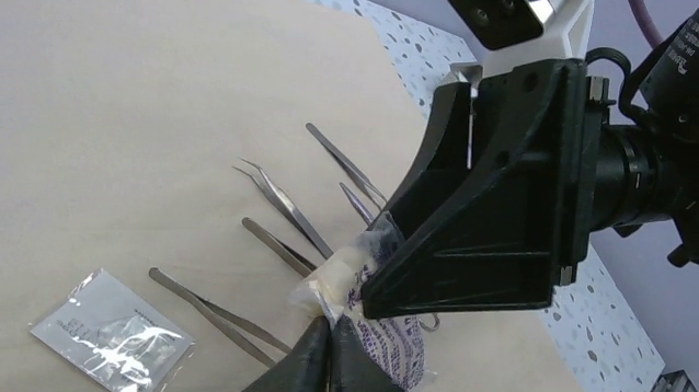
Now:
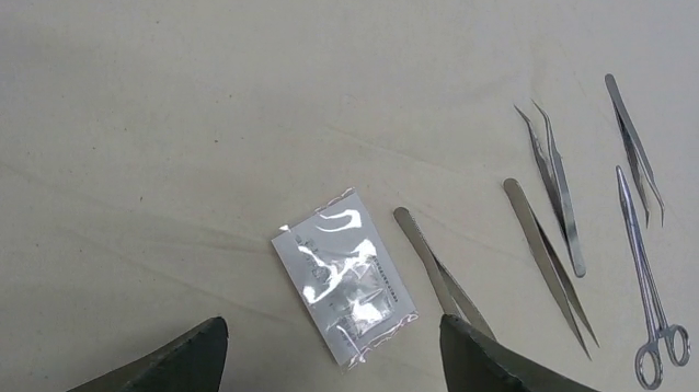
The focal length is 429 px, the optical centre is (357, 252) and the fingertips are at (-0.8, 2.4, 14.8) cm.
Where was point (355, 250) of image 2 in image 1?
[119, 314]
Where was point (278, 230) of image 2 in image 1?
[35, 321]
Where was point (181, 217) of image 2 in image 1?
out of view
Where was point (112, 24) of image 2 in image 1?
out of view
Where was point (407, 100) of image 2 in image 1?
[130, 189]
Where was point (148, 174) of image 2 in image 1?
out of view
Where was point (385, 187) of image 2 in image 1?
[133, 258]
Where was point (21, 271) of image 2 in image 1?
out of view
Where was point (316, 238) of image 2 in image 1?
[77, 316]
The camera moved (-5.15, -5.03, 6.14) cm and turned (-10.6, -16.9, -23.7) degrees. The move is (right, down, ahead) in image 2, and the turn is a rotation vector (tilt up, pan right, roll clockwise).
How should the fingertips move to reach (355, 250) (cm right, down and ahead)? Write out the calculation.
In image 1: (119, 314)
Lens distortion: small
Corrected for the turn = (119, 314) rotated by (10.6, 16.9, 23.7) degrees = (272, 167)
Parallax in x = 272 - 355 = -83 px
Pixels from centre = 272 - 357 = -85 px
Depth = (focal length * move right - pixels from centre * move ahead) / parallax = (429 * (-5.15) - (-85) * 6.14) / (-83) = (-2209.35 - (-521.9)) / (-83) = -1687.45 / (-83) = 20.3 cm
Right of the camera = (x - centre x) * depth / focal length = (355 - 357) * 20.3 / 429 = -0.1 cm
Down from the camera = (y - centre y) * depth / focal length = (250 - 252) * 20.3 / 429 = -0.1 cm
From the fingertips = (right, down, depth) - fingertips = (-0.1, -0.1, 20.3) - (-0.8, 2.4, 14.8) = (0.7, -2.5, 5.5) cm
Between the fingers? no
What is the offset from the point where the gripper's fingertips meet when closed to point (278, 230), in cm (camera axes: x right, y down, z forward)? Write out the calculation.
In image 1: (35, 321)
Lens distortion: small
Corrected for the turn = (35, 321) rotated by (10.6, 16.9, 23.7) degrees = (210, 146)
Parallax in y = 146 - 230 = -84 px
Pixels from centre = 146 - 252 = -106 px
Depth = (focal length * move down - pixels from centre * move ahead) / parallax = (429 * (-5.03) - (-106) * 6.14) / (-84) = (-2157.87 - (-650.84)) / (-84) = -1507.03 / (-84) = 17.9 cm
Right of the camera = (x - centre x) * depth / focal length = (278 - 357) * 17.9 / 429 = -3.3 cm
Down from the camera = (y - centre y) * depth / focal length = (230 - 252) * 17.9 / 429 = -0.9 cm
From the fingertips = (right, down, depth) - fingertips = (-3.3, -0.9, 17.9) - (-0.8, 2.4, 14.8) = (-2.5, -3.3, 3.1) cm
Between the fingers? no
